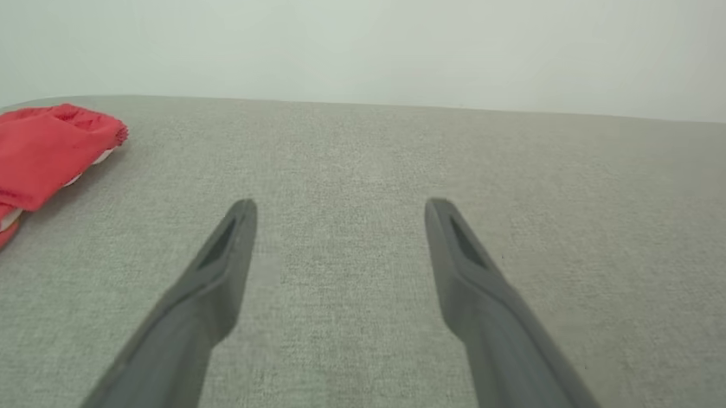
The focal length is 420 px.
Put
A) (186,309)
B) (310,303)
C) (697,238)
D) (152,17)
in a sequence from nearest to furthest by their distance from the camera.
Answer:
(186,309), (310,303), (697,238), (152,17)

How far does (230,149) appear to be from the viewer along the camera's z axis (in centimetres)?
33.4

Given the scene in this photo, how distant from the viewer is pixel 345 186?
30.2 cm

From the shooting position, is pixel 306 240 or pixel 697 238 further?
pixel 697 238

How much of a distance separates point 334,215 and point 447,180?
0.098 metres

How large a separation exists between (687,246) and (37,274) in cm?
40.0

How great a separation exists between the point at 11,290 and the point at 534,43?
2.187ft

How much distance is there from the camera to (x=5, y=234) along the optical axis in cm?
22.6

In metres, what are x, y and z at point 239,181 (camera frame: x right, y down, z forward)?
(-0.089, -0.017, 0.297)

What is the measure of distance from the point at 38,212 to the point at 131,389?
26.4 cm

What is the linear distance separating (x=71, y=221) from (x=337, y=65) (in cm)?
44.5

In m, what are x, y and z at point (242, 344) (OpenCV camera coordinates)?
(-0.057, 0.067, 0.196)

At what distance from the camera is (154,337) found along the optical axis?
0.218 feet

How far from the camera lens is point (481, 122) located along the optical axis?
434 millimetres

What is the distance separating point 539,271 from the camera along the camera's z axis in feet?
0.823

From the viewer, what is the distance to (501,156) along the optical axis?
36.4cm

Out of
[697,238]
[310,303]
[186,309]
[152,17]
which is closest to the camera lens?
[186,309]

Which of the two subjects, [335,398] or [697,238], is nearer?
[335,398]

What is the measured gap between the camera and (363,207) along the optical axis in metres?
0.283

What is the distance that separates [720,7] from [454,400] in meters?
0.749

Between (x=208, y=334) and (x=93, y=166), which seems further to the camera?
(x=93, y=166)

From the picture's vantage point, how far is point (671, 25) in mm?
627

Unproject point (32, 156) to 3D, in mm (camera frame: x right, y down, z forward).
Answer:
(-204, -29, 241)
